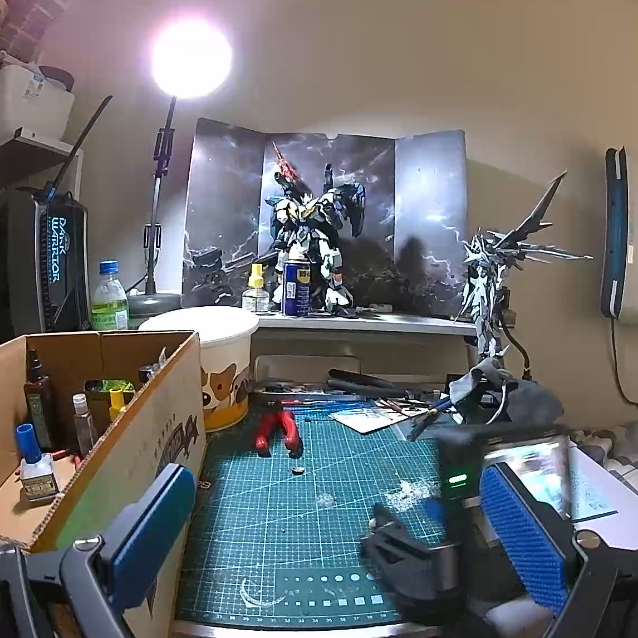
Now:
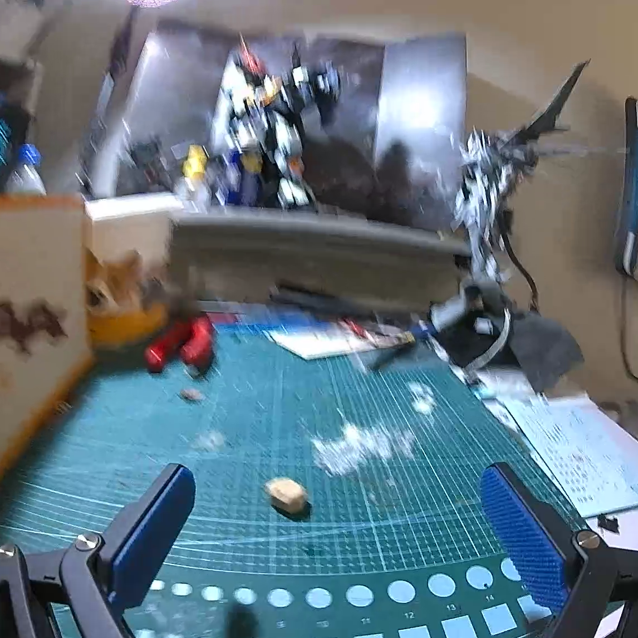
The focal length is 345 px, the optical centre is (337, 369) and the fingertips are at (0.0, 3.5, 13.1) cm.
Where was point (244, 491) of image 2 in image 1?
[353, 526]
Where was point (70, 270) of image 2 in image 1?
[197, 387]
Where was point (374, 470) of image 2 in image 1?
[423, 508]
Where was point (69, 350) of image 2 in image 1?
[199, 442]
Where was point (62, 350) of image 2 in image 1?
[197, 444]
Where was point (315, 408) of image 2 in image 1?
[379, 470]
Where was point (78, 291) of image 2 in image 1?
[200, 400]
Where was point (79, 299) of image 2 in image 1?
[201, 405]
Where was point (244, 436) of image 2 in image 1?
[341, 494]
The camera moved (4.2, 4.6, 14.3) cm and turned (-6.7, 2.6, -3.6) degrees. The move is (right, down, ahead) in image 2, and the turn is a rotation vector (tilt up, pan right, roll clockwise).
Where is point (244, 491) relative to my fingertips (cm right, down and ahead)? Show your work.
Same point in image 1: (353, 526)
Lens distortion: too large to triangulate
Depth by eye ~ 16.6 cm
Right of the camera ~ -4.9 cm
Down from the camera ~ 6.3 cm
From the fingertips = (right, down, depth) - fingertips = (-4.9, 6.3, 16.6) - (0.0, 3.5, 13.1) = (-4.9, 2.8, 3.5) cm
Would closing now pinch that exact spot? no
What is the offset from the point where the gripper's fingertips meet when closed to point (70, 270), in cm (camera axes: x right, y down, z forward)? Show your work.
Same point in image 1: (197, 387)
Lens distortion: too large to triangulate
Depth by eye ~ 20.4 cm
Right of the camera ~ -21.2 cm
Down from the camera ~ -7.8 cm
From the fingertips = (right, down, depth) - fingertips = (-21.2, -7.8, 20.4) - (0.0, 3.5, 13.1) = (-21.2, -11.3, 7.3) cm
Would closing now pinch that exact spot? no
